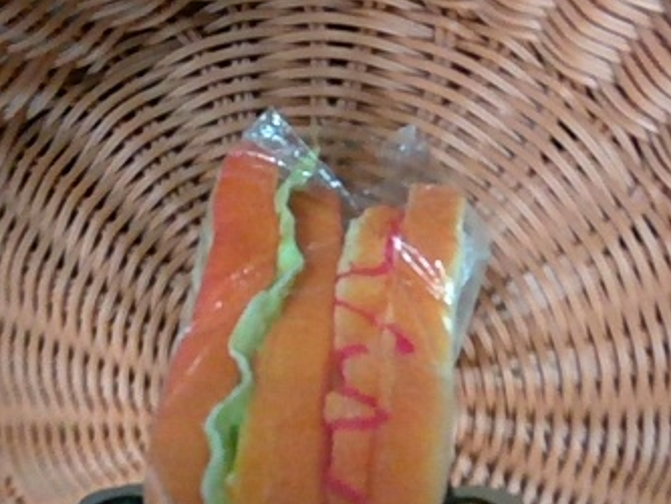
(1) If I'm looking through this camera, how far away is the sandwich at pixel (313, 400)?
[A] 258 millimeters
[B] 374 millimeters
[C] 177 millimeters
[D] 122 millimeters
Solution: [D] 122 millimeters
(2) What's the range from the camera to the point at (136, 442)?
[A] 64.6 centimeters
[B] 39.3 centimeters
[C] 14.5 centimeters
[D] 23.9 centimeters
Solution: [D] 23.9 centimeters
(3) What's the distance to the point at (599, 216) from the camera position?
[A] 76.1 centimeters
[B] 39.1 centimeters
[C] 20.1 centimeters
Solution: [C] 20.1 centimeters
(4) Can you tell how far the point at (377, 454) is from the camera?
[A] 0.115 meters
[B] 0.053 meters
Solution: [A] 0.115 meters
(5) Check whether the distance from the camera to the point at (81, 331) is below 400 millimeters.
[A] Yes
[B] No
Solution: [A] Yes
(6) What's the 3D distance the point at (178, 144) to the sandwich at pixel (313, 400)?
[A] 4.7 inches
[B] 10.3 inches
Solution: [A] 4.7 inches
